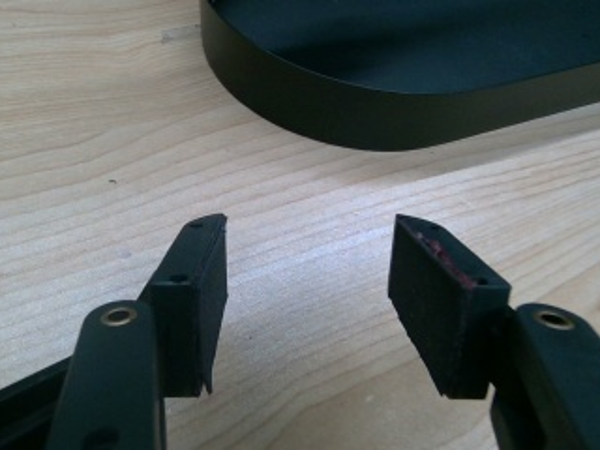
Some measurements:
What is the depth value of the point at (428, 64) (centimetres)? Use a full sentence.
The range from the camera to the point at (428, 64) is 20.2 cm.
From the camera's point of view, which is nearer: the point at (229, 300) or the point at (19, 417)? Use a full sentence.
When the point at (229, 300) and the point at (19, 417) are compared by distance to the camera, the closer is the point at (19, 417).
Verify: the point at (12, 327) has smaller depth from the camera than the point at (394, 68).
Yes
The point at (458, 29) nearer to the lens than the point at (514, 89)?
No
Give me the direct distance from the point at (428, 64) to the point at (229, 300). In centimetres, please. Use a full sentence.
A string stretched from the point at (428, 64) to the point at (229, 300) would measure 15.3 cm.
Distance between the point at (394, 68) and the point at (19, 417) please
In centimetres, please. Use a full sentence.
The real-world distance between the point at (394, 68) and the point at (19, 417) is approximately 19.4 cm.
